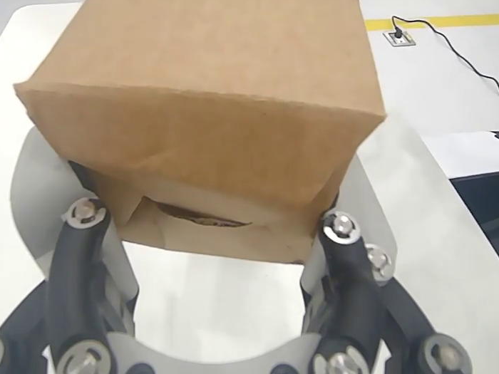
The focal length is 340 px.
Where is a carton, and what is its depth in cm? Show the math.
Pixel: (209, 58)
Edge pixels: (14, 90), (385, 112)
Size in pixels = √((385 - 14)² + (112 - 90)²) = 372 px
Real size ≈ 8.1 cm
Depth = focal length × real size / size in pixels = 340 × 8.1 / 372 = 7.4 cm
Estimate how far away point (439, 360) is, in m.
0.07
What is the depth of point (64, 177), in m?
0.09
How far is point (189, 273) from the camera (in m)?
0.31
